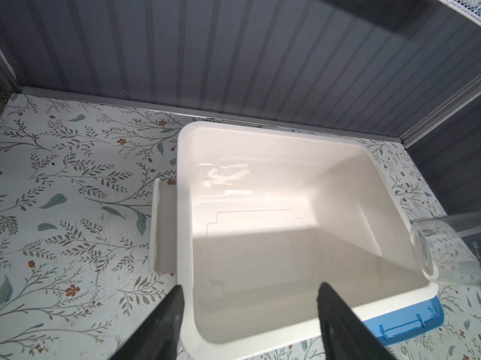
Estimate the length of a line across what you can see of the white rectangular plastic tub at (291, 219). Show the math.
Physical size ≈ 24.0 cm
Edges: (297, 133), (310, 336)
Size in pixels = √((310 - 297)² + (336 - 133)²) = 203 px
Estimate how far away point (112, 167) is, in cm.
37.2
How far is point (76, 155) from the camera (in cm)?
36.1
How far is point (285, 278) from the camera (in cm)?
37.3
